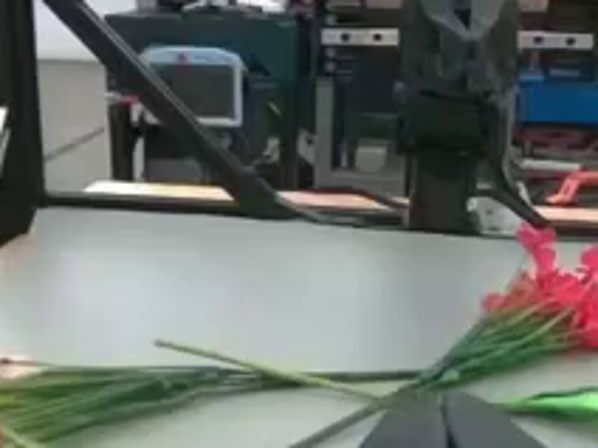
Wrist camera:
- I'd like to know which is nearer the camera: the spot at pixel (201,438) or the spot at pixel (57,331). Reply in plain English.
- In this photo, of the spot at pixel (201,438) and the spot at pixel (57,331), the one closer to the camera is the spot at pixel (201,438).
- Is the spot at pixel (196,238) further away from the camera than the spot at pixel (339,38)? (Y/N)
- N
- camera to the spot at pixel (545,128) distance pls
[cm] Reply in plain English.
- In this image, the depth of the spot at pixel (545,128) is roughly 426.4 cm.
- Is the spot at pixel (362,4) more in the foreground than the spot at pixel (229,218)? (Y/N)
- N
- Taking depth into account, what's the distance between the spot at pixel (201,438) and the spot at pixel (57,331)? [cm] Reply in plain English.
- Between the spot at pixel (201,438) and the spot at pixel (57,331), the distance is 16.5 cm.
- I need the actual distance from the spot at pixel (339,38) to the spot at pixel (196,238), not the on-screen one. [cm] Reply in plain English.
- The actual distance between the spot at pixel (339,38) and the spot at pixel (196,238) is close to 205.9 cm.
